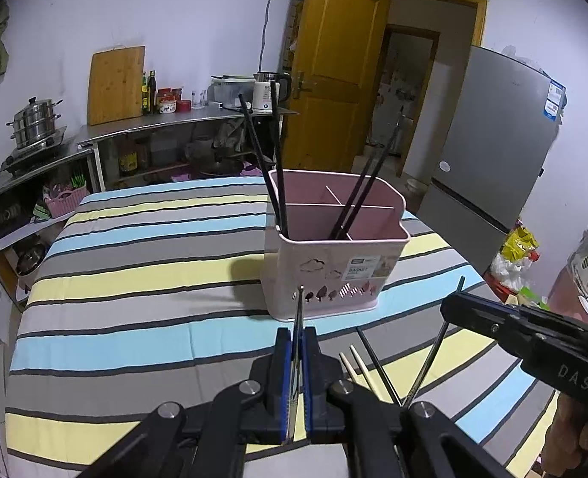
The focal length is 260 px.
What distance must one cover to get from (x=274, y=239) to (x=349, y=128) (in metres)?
1.98

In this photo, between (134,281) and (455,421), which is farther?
(134,281)

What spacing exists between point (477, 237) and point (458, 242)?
0.11m

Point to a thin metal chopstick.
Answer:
[299, 310]

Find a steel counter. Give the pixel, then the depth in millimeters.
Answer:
(179, 121), 1040 millimeters

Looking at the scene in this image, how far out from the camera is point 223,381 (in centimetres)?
21.4

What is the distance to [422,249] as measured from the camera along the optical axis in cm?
44.4

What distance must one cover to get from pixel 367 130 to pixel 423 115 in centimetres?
90.7

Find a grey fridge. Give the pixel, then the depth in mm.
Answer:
(499, 144), 836 mm

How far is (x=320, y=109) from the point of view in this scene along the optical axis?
1.66 meters

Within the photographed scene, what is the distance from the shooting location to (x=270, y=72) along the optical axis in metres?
1.21

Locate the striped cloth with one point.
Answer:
(127,281)

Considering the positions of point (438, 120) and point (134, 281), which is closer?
point (134, 281)

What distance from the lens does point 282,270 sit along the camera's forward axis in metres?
0.25

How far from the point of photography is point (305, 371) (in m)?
0.08

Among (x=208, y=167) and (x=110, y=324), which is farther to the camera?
(x=208, y=167)

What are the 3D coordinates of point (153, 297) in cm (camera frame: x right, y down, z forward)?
(-16.9, 6.6, 27.6)

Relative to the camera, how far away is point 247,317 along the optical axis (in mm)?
280

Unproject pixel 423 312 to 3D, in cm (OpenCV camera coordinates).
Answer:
(18.0, 9.7, 32.1)

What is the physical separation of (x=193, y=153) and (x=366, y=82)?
55.50 inches

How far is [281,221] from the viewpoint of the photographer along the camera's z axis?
230 millimetres
